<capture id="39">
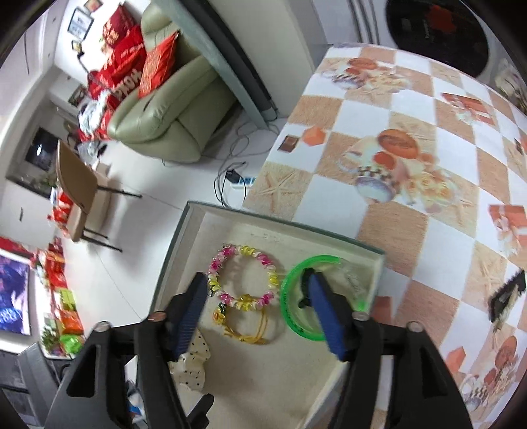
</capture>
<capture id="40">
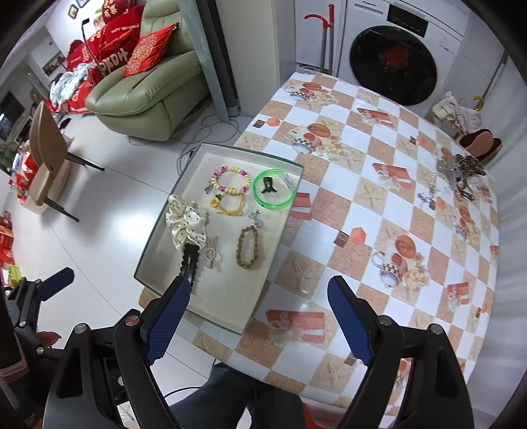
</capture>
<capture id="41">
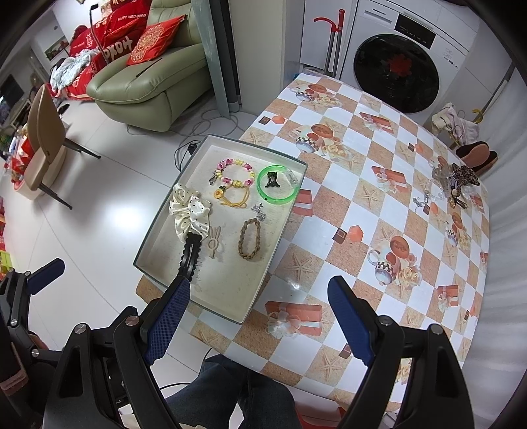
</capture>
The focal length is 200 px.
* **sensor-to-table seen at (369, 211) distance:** 35 cm
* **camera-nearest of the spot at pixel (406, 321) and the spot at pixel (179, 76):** The spot at pixel (406, 321)
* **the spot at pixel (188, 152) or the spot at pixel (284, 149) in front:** The spot at pixel (284, 149)
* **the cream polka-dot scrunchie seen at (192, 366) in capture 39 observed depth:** 16 cm
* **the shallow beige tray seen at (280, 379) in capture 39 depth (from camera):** 15 cm
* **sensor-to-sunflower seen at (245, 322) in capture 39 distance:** 19 cm
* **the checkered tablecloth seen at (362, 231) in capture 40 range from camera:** 32 cm
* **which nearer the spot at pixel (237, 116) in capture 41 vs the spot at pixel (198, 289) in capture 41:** The spot at pixel (198, 289) in capture 41
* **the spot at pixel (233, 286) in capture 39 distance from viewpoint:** 21 cm
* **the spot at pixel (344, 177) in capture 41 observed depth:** 37 cm
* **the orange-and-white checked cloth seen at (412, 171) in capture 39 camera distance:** 16 cm
